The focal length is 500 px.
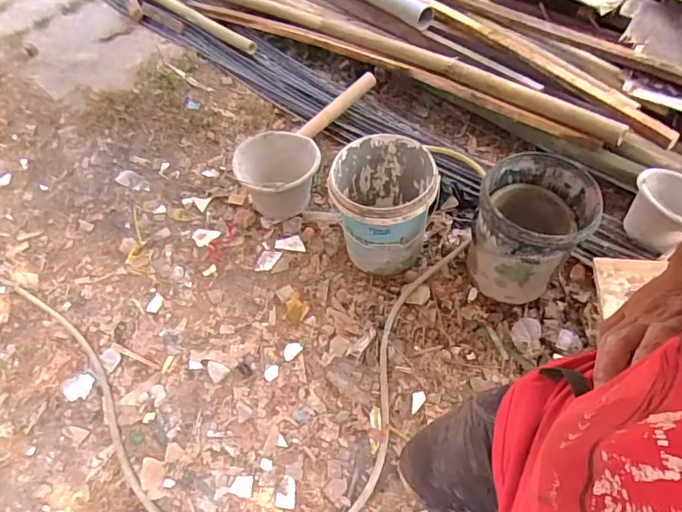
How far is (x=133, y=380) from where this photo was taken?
1470mm

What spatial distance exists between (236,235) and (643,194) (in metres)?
1.290

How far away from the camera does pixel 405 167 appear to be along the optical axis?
61.74 inches

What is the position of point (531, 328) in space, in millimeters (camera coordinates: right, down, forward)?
(559, 214, 1472)

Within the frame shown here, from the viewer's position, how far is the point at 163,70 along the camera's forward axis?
217.6 cm

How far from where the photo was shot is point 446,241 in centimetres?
170.0

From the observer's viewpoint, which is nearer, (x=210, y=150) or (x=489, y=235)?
(x=489, y=235)

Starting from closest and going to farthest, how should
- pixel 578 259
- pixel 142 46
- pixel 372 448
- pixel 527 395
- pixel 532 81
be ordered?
1. pixel 527 395
2. pixel 372 448
3. pixel 578 259
4. pixel 532 81
5. pixel 142 46

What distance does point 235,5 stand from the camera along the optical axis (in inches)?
91.15

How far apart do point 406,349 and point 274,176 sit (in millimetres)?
764

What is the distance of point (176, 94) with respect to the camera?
2.106 meters

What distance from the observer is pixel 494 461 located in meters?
0.571

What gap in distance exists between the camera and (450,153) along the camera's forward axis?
1.770m

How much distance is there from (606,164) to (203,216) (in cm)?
139.7

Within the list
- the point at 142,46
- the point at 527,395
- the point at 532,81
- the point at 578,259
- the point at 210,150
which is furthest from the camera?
the point at 142,46

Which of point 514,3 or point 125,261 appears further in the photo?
point 514,3

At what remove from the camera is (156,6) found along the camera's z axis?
93.99 inches

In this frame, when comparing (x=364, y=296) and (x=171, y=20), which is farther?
(x=171, y=20)

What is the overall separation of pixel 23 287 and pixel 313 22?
1534 millimetres

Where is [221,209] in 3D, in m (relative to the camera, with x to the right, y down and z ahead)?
(-0.432, -0.167, 1.816)

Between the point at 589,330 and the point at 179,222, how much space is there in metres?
1.389

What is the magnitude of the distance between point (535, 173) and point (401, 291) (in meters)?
0.524

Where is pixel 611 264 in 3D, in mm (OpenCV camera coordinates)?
(619, 19, 1147)
